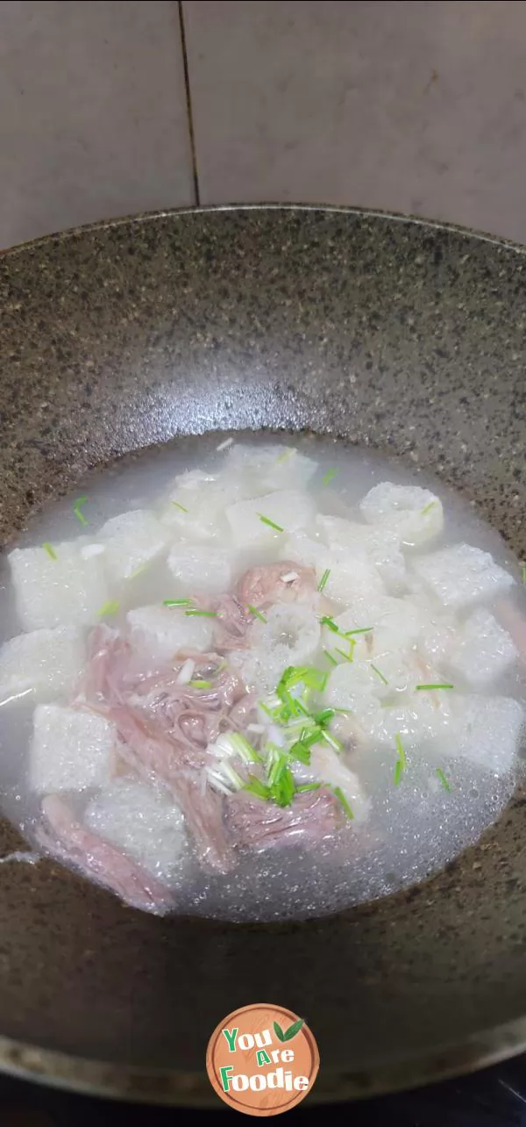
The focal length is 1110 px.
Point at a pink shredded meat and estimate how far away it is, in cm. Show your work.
Position in the image: (99, 857)
Opposite edges: (42, 810), (168, 911)
Size in pixels = √((168 − 42)² + (911 − 810)²) = 161 px
Real size ≈ 5.8 cm
Distance from the camera = focal length × real size / size in pixels = 1110 × 5.8 / 161 = 40.0 cm
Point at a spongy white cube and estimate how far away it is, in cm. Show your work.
Position in the image: (139, 825)
Opposite edges: (102, 792), (179, 860)
Size in pixels = √((179 − 102)² + (860 − 792)²) = 103 px
Real size ≈ 3.8 cm
Distance from the camera = focal length × real size / size in pixels = 1110 × 3.8 / 103 = 41.0 cm
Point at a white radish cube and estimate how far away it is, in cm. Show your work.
Position in the image: (462, 576)
Opposite edges: (414, 570), (513, 582)
Size in pixels = √((513 − 414)² + (582 − 570)²) = 100 px
Real size ≈ 4.3 cm
Distance from the camera = focal length × real size / size in pixels = 1110 × 4.3 / 100 = 47.7 cm
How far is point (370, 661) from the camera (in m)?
0.45
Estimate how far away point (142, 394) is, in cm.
54.0
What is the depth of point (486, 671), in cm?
45.4
